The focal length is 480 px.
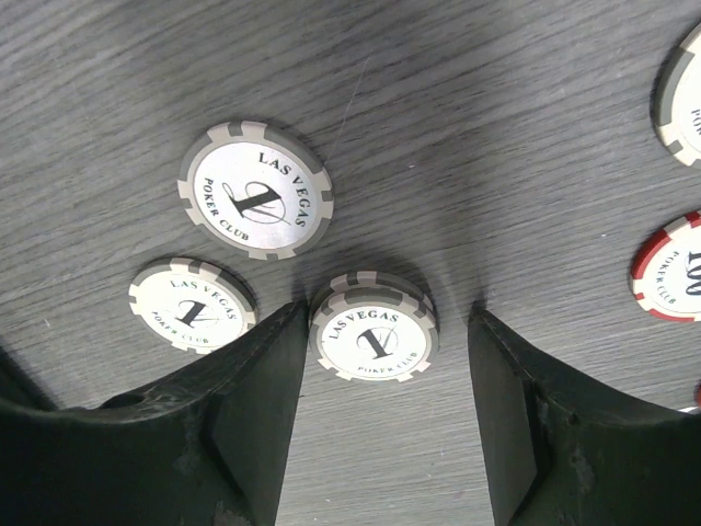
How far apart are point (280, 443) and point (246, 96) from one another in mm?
83

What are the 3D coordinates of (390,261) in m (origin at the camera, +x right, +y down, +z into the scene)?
(0.012, 0.000, 0.137)

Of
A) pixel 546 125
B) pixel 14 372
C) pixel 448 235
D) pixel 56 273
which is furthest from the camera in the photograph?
pixel 14 372

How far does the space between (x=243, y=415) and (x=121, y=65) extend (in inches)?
3.23

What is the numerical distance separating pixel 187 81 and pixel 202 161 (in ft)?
0.061

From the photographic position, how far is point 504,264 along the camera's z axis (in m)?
0.133

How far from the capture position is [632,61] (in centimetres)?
9.6

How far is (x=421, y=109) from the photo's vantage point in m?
0.108

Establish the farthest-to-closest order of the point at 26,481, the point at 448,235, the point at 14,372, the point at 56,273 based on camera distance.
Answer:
1. the point at 14,372
2. the point at 56,273
3. the point at 448,235
4. the point at 26,481

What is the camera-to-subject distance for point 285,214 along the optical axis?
12.7 centimetres

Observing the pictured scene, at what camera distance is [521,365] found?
9.1cm

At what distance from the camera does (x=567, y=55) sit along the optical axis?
9.7 cm

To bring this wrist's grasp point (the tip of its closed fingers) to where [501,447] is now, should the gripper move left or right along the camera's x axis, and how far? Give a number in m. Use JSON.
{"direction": "right", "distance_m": 0.021}

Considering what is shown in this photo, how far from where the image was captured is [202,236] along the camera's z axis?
0.458ft

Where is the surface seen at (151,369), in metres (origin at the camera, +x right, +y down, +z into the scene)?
(-0.073, 0.039, 0.181)

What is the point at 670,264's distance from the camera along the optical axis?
122mm

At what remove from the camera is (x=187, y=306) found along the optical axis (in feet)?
0.503

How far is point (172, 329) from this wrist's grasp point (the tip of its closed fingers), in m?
0.070

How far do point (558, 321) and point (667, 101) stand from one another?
0.072 metres

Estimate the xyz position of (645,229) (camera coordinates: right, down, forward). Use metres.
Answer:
(0.080, -0.009, 0.120)

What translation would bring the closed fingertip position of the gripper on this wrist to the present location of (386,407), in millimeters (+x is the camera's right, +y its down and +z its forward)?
(3, 38, 32)

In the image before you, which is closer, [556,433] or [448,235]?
[556,433]

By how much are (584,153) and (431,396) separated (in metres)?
0.104

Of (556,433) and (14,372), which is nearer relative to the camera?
(556,433)

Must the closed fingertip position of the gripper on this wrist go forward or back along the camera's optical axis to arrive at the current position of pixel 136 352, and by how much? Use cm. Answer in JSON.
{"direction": "forward", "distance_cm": 2.7}

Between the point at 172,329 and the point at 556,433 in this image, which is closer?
the point at 556,433

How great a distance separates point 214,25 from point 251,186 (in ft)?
0.122
